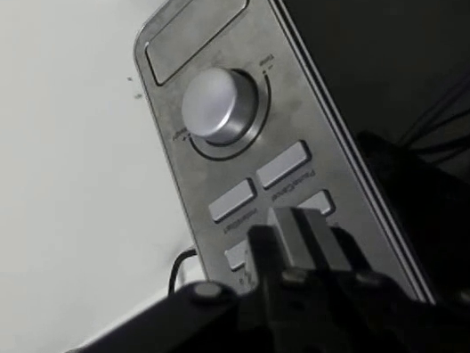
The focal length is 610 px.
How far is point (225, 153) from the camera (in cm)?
25.3
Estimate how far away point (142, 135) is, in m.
0.416
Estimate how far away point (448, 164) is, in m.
0.194
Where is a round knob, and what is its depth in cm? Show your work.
Pixel: (218, 102)
Opposite edges: (207, 141), (231, 71)
Size in the image = √((231 - 207)² + (141 - 71)²) = 74 px
Real size ≈ 2.9 cm
Distance from the camera = focal length × real size / size in the image = 610 × 2.9 / 74 = 23.9 cm
